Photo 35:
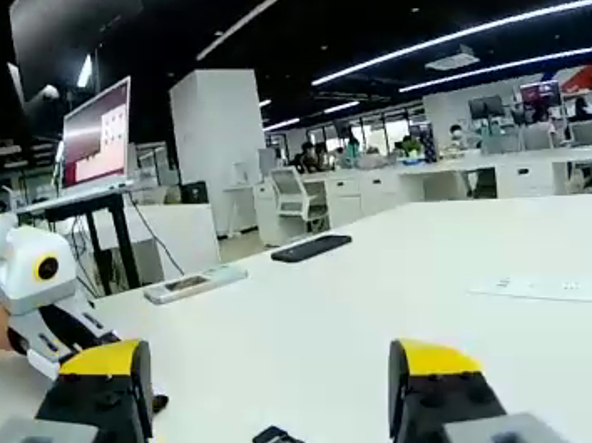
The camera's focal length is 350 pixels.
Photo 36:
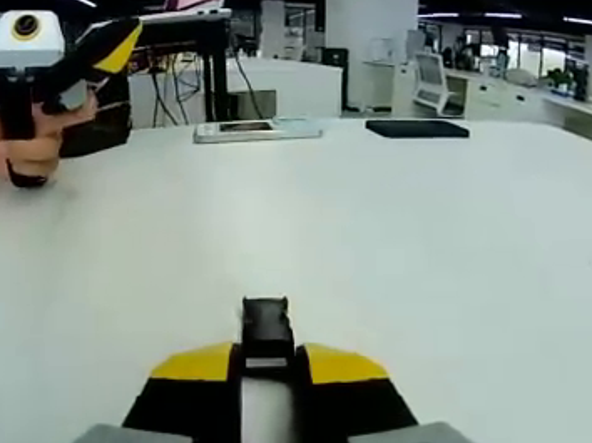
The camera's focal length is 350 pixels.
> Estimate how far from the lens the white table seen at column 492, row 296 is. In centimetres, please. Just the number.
15.7
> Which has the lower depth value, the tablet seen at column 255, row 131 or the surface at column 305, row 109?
tablet seen at column 255, row 131
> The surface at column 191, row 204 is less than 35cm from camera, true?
Yes.
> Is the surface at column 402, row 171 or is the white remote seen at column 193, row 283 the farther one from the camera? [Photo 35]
surface at column 402, row 171
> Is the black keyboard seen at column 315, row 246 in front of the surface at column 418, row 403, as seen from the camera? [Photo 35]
No.
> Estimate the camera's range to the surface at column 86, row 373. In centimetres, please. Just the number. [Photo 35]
7.8
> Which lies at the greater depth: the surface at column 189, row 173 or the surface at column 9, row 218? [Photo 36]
surface at column 189, row 173
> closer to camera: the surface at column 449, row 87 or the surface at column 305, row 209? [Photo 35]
surface at column 305, row 209
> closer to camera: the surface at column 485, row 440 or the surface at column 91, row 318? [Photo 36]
surface at column 485, row 440
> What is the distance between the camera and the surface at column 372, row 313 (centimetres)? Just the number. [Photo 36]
15.1
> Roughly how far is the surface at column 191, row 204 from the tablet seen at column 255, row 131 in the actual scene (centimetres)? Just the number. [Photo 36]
20.4
